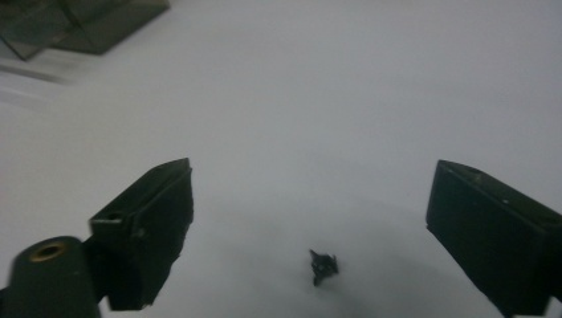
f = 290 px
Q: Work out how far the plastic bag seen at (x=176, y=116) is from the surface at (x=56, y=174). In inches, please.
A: There isn't a plastic bag in this view.
